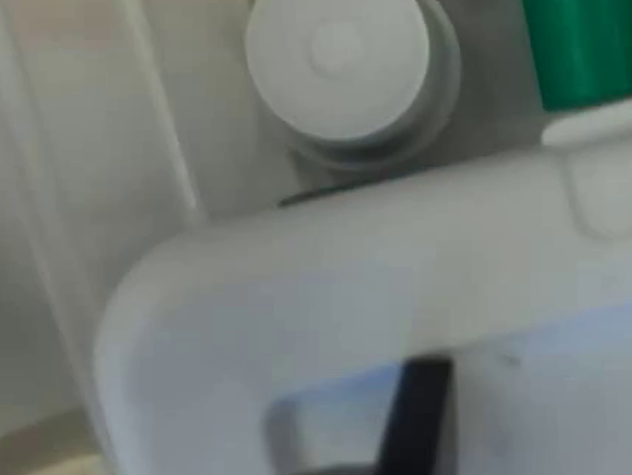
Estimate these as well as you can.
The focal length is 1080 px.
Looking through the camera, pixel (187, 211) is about 0.273 m away.
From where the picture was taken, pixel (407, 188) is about 0.155 m away.
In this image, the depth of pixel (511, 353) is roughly 0.153 m.
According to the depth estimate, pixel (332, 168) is 0.244 m from the camera.
